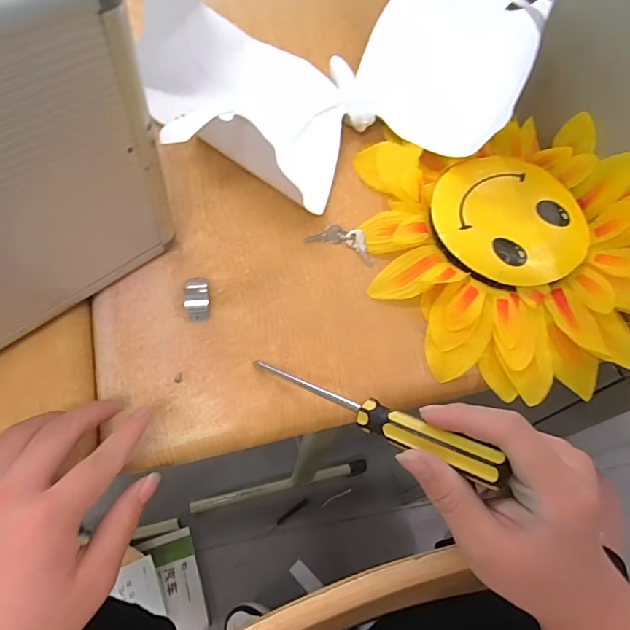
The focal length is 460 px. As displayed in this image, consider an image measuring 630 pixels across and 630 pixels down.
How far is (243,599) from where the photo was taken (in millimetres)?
845

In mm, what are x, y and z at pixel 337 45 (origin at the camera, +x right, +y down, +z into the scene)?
(23, -288, 504)

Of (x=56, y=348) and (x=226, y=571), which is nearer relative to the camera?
(x=56, y=348)

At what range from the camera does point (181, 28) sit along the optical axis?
1.441ft

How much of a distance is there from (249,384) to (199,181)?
0.19 meters

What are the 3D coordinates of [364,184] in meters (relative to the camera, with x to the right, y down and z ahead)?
(0.043, -0.115, 0.410)

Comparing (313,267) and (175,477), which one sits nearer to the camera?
(313,267)

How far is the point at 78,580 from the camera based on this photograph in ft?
0.70

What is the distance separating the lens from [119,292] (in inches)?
13.47

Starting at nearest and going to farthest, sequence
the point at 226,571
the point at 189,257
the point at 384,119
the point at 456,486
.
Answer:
the point at 456,486
the point at 189,257
the point at 384,119
the point at 226,571

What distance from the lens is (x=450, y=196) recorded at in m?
0.38

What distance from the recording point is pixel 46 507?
20.8 cm

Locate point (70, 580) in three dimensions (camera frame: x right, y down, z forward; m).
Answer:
(-0.116, 0.126, 0.210)

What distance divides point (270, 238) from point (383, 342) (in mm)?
125

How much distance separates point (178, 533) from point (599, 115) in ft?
2.96

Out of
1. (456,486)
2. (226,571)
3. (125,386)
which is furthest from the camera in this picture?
(226,571)

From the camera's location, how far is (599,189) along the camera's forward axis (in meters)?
0.37

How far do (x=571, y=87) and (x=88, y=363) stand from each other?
447 millimetres

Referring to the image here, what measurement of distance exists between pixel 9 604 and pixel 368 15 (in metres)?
0.60

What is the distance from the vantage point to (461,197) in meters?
0.38

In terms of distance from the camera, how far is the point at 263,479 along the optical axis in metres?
0.94

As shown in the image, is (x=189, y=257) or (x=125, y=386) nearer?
(x=125, y=386)

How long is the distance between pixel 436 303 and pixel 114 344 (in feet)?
0.78
